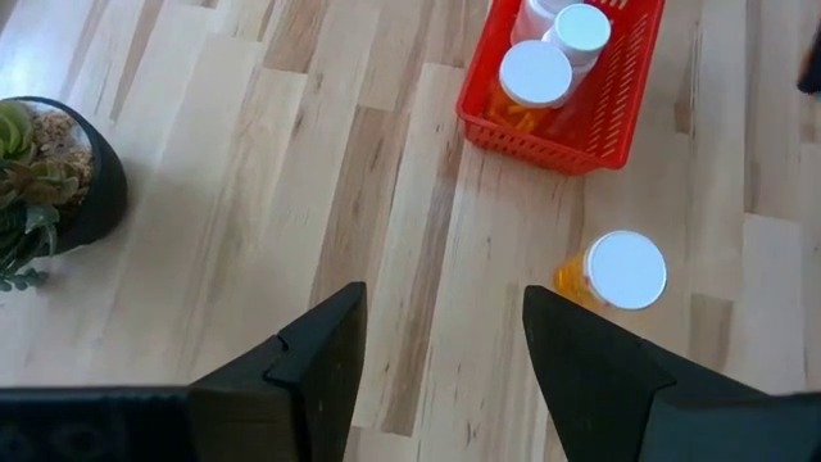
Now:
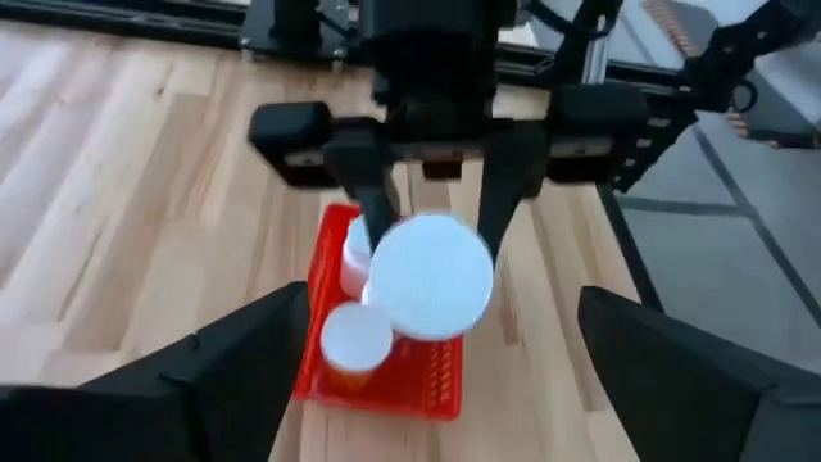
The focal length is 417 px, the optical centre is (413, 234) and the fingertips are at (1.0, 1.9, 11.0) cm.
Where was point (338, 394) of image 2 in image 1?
[508, 120]
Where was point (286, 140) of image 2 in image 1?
out of view
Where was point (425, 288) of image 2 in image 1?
out of view
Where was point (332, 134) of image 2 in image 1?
out of view
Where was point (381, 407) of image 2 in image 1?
[547, 144]
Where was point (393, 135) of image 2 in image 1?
out of view
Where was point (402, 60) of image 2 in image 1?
out of view
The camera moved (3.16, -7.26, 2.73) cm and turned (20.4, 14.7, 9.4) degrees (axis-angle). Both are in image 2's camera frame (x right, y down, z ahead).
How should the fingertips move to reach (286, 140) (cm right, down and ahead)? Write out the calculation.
Match in image 1: out of view, so can't triangulate
Depth by eye ~ 20.1 cm
Right of the camera = (x - centre x) * depth / focal length = (286 - 413) * 20.1 / 417 = -6.1 cm
Down from the camera = (y - centre y) * depth / focal length = (140 - 234) * 20.1 / 417 = -4.5 cm
Offset = (right, down, depth) - fingertips = (-6.1, -4.5, 20.1) - (1.0, 1.9, 11.0) = (-7.1, -6.4, 9.1) cm
Would closing now pinch that exact spot? no
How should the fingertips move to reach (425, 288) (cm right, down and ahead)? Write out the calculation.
Match in image 1: out of view, so can't triangulate
Depth by eye ~ 14.8 cm
Right of the camera = (x - centre x) * depth / focal length = (425 - 413) * 14.8 / 417 = 0.4 cm
Down from the camera = (y - centre y) * depth / focal length = (288 - 234) * 14.8 / 417 = 1.9 cm
Offset = (right, down, depth) - fingertips = (0.4, 1.9, 14.8) - (1.0, 1.9, 11.0) = (-0.6, 0.0, 3.8) cm
Would closing now pinch that exact spot? no
